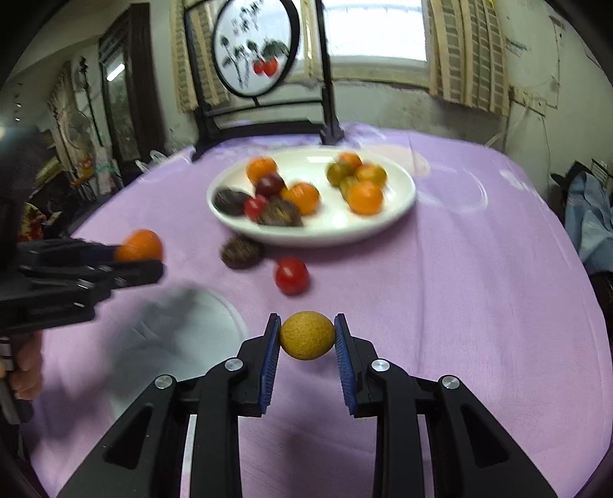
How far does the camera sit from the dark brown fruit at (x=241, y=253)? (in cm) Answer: 21.2 centimetres.
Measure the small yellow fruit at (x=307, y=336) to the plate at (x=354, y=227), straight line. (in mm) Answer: 111 millimetres.
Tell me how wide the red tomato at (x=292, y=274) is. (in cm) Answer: 2.7 centimetres.
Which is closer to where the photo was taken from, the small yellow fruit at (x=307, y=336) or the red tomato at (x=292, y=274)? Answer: The small yellow fruit.
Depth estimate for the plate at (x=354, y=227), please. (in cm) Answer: 18.9 centimetres.
